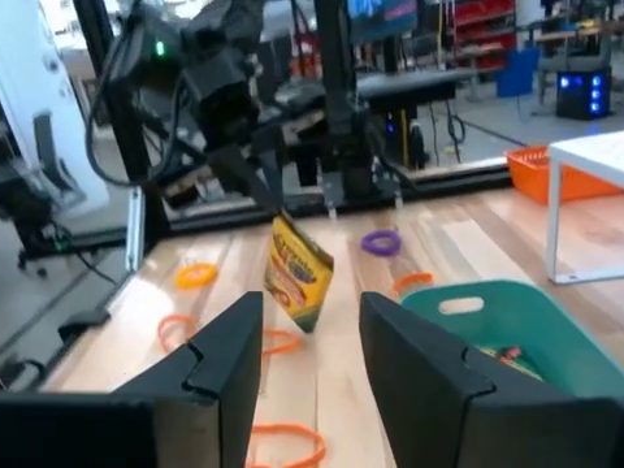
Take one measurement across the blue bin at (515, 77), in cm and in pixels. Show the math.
True span ≈ 46.3 cm
Opposite edges: (517, 51), (517, 95)
Span in the image = 95 - 51 = 44 px
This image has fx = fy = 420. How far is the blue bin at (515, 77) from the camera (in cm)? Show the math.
Distance from the camera = focal length * true span / span in the image = 420 * 46.3 / 44 = 442.0 cm
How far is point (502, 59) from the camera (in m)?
4.631
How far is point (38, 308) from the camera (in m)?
2.427
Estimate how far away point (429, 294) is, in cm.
33.4
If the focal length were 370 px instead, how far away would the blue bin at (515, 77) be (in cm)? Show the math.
Distance from the camera = focal length * true span / span in the image = 370 * 46.3 / 44 = 389.3 cm
